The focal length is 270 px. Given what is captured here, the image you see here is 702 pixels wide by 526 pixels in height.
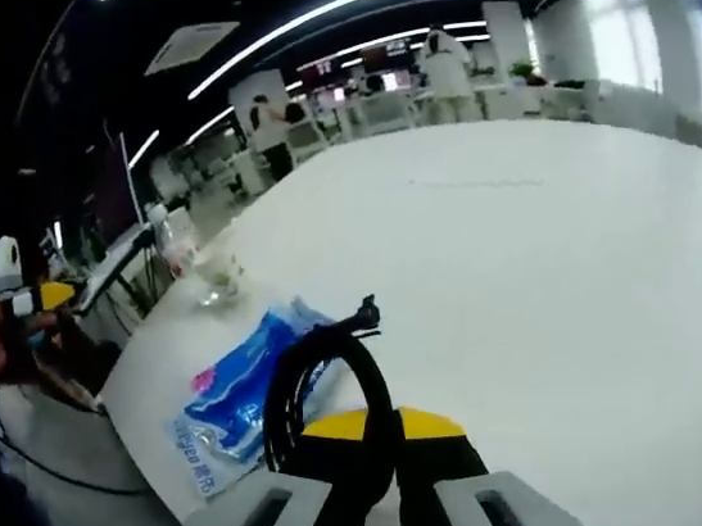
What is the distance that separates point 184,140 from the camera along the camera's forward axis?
13.174ft

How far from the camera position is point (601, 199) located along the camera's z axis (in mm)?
272

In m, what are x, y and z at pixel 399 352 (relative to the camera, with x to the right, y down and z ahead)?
(0.040, 0.075, 0.218)

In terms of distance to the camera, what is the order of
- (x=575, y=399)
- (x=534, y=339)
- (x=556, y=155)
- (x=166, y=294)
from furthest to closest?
(x=166, y=294)
(x=556, y=155)
(x=534, y=339)
(x=575, y=399)

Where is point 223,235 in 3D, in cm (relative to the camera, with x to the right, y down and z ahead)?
(-33.7, -7.6, 66.3)

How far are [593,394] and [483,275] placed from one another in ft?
0.530

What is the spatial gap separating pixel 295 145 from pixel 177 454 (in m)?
2.882

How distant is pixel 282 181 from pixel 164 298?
560mm

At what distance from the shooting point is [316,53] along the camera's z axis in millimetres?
3446

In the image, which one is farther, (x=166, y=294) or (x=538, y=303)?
(x=166, y=294)

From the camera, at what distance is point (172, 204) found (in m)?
4.080

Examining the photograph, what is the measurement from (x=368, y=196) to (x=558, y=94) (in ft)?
10.899

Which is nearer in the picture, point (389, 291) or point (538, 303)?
point (538, 303)

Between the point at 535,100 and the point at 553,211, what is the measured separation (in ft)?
10.433

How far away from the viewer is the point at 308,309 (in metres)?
0.259

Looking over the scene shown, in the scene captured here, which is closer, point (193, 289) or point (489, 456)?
point (489, 456)

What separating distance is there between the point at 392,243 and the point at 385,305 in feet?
0.365

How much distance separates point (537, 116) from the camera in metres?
2.281

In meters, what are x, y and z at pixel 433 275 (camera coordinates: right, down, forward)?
(0.086, 0.013, 0.278)

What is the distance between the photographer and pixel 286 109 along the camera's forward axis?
237.8 centimetres

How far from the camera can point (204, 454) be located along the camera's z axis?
17.5cm

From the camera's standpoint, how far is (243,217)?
72.7cm

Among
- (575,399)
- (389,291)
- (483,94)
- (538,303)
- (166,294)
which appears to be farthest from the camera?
(483,94)
